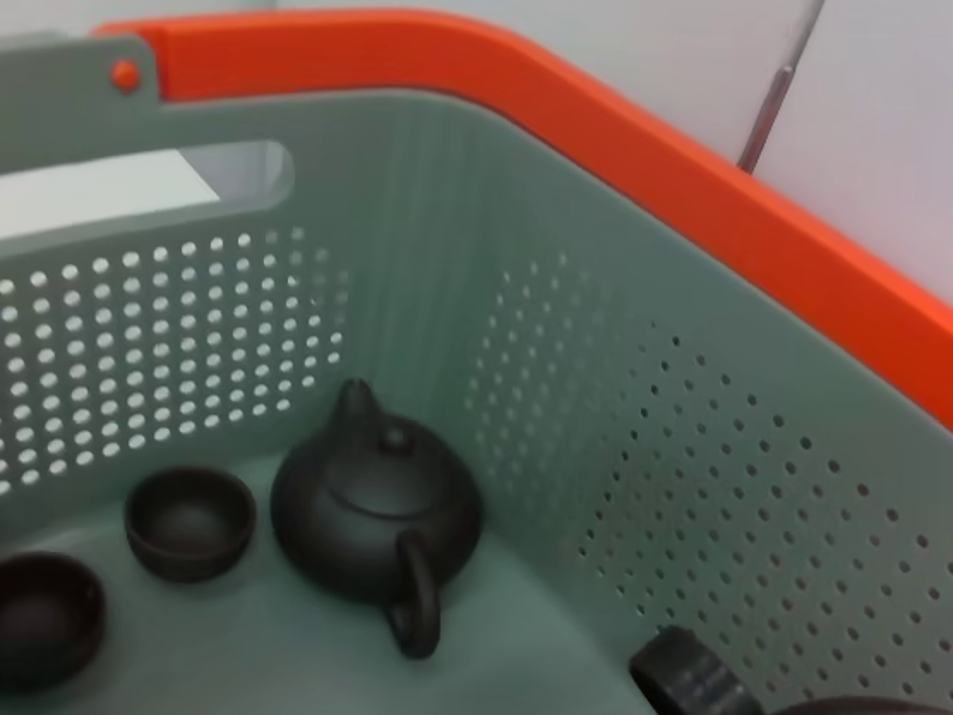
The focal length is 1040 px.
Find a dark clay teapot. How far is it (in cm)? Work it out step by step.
Pixel: (376, 504)
Endpoints: (299, 447), (457, 574)
Apparent span = √((457 − 299)² + (574 − 447)²) = 203 px
True span ≈ 8.0 cm
Depth = focal length × true span / apparent span = 1040 × 8.0 / 203 = 41.0 cm
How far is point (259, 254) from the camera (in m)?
0.37
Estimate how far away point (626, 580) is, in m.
0.39
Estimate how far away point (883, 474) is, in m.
0.29
